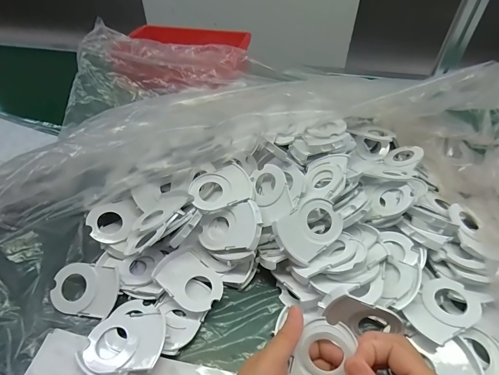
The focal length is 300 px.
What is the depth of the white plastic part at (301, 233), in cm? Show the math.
Edge pixels: (279, 245), (332, 207)
True size ≈ 7.5 cm
Size in pixels = √((332 − 279)² + (245 − 207)²) = 65 px
Distance = focal length × true size / size in pixels = 300 × 7.5 / 65 = 34.6 cm
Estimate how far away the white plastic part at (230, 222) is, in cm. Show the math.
Edge pixels: (200, 224), (262, 224)
True size ≈ 7.4 cm
Size in pixels = 262 − 200 = 62 px
Distance = focal length × true size / size in pixels = 300 × 7.4 / 62 = 35.8 cm
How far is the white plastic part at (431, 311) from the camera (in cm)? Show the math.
Edge pixels: (424, 282), (473, 324)
True size ≈ 6.8 cm
Size in pixels = √((473 − 424)² + (324 − 282)²) = 65 px
Distance = focal length × true size / size in pixels = 300 × 6.8 / 65 = 31.4 cm
